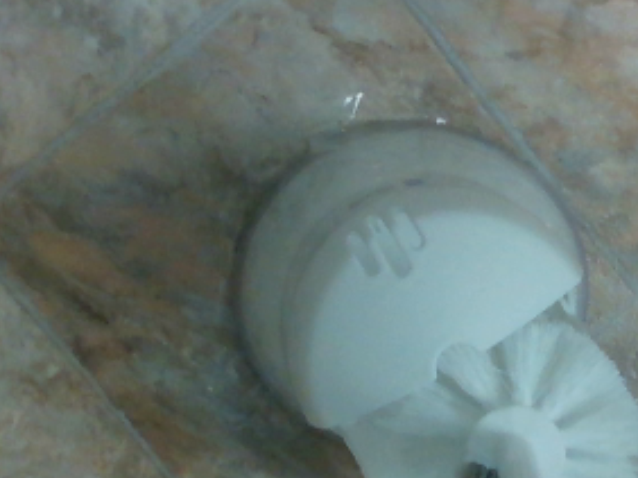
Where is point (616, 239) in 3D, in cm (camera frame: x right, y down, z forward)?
(12.0, 0.0, 55.1)

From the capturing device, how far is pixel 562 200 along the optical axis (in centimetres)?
55.0

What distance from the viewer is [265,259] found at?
526 millimetres

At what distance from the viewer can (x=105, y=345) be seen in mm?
552

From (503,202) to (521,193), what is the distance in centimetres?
12.3

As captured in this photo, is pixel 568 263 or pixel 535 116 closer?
pixel 568 263

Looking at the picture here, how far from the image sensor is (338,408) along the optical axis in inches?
15.08

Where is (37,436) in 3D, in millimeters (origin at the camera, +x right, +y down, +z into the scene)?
(-114, 80, 554)

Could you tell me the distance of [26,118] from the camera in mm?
544

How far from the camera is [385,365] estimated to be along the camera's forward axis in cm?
37.5

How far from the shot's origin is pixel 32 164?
54.5 centimetres

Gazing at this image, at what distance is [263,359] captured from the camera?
1.759 ft

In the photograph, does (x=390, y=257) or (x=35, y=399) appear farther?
(x=35, y=399)

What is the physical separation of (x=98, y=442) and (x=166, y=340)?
0.166 feet

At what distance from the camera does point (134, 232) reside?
1.798 feet

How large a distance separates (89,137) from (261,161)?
6.8cm

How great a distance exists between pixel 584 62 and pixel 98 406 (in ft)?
0.781

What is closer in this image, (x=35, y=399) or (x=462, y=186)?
(x=462, y=186)

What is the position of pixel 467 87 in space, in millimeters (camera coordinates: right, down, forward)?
(59, -60, 546)

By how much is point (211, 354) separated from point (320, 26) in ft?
0.451

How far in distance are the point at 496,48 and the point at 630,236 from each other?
0.303ft
